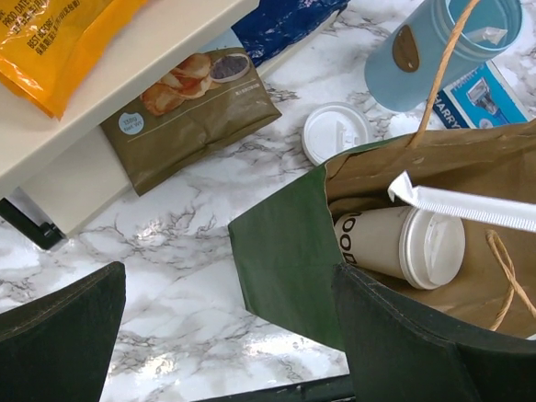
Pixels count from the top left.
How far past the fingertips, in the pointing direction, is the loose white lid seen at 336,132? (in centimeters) 32.5 cm
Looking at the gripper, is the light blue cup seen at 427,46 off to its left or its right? right
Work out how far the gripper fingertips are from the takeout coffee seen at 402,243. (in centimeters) 24.3 cm
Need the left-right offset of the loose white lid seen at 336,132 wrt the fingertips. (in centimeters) 13.0 cm to the right
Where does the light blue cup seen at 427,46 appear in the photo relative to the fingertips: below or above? above
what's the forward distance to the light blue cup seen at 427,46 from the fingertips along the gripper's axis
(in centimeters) 34.6 cm
